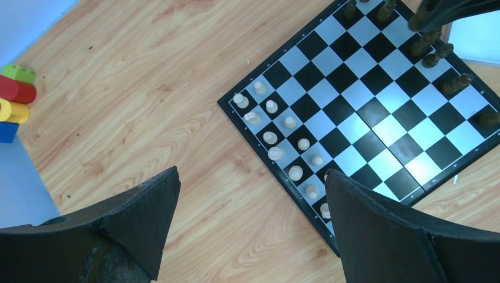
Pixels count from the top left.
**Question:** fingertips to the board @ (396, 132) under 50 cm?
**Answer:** Yep.

